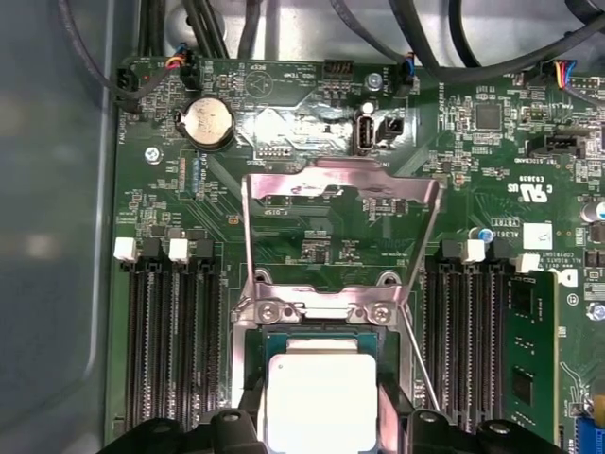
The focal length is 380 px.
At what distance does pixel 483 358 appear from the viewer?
158mm

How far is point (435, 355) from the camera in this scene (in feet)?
0.521

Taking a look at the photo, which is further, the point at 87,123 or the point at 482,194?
the point at 482,194

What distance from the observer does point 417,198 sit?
161mm

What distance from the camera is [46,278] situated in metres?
0.121

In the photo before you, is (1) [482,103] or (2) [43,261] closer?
(2) [43,261]

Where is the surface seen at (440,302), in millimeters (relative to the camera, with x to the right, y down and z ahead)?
(60, 30, 159)

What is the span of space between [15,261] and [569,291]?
211mm

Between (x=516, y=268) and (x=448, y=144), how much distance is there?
6.0 cm

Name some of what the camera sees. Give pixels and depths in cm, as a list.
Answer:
- memory stick (529, 350): 14.2 cm
- thin lever (420, 361): 15.8 cm
- metal load plate (340, 202): 16.3 cm
- cpu (319, 401): 14.1 cm

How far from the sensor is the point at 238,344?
6.18 inches

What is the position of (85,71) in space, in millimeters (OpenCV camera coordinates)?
(-82, -61, 141)

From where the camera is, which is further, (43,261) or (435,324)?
(435,324)

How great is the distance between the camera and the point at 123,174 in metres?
0.160

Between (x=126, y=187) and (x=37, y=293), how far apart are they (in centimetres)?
5.8

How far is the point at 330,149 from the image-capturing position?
6.45 inches

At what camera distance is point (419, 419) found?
0.108 m

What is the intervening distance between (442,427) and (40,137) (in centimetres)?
14.8
